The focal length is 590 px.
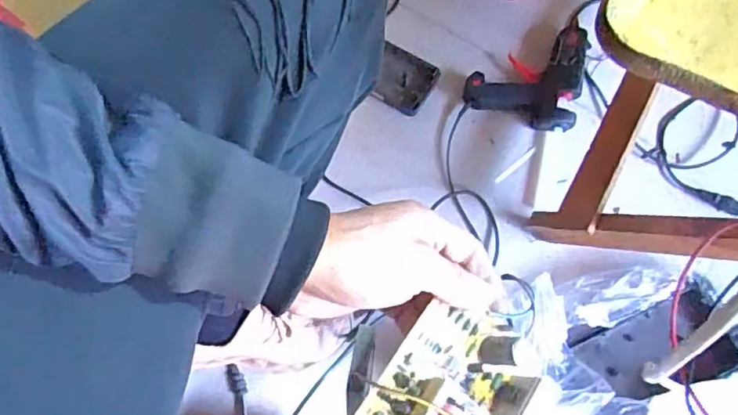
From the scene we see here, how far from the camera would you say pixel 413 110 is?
0.839 meters

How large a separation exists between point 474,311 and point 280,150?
0.158m

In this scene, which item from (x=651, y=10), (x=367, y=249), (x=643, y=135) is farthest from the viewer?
(x=643, y=135)

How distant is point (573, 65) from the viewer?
83.6 cm

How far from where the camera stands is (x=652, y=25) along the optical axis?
0.265 metres

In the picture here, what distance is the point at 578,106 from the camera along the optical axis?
0.827 meters

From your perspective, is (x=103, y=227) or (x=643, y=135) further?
(x=643, y=135)

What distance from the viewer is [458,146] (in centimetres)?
83.1

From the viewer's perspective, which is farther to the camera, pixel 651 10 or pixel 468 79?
pixel 468 79

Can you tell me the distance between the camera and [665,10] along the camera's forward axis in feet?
0.875

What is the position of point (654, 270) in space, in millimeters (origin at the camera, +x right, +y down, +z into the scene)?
(348, 77, 713)

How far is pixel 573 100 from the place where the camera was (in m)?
0.828

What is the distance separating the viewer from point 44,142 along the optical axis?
269mm

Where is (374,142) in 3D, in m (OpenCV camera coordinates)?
(0.008, -0.093, 0.832)

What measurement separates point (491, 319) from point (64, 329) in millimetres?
252

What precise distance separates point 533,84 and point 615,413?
1.462ft

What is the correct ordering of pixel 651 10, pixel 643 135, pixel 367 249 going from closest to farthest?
pixel 651 10, pixel 367 249, pixel 643 135

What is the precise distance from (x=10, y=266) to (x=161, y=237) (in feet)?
0.337

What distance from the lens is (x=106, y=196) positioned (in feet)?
0.898

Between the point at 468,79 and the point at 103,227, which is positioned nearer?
the point at 103,227

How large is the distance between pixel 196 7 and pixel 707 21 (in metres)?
0.260

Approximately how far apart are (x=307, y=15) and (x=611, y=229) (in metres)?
0.463

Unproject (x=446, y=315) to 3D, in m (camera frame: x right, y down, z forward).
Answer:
(0.048, 0.067, 0.363)
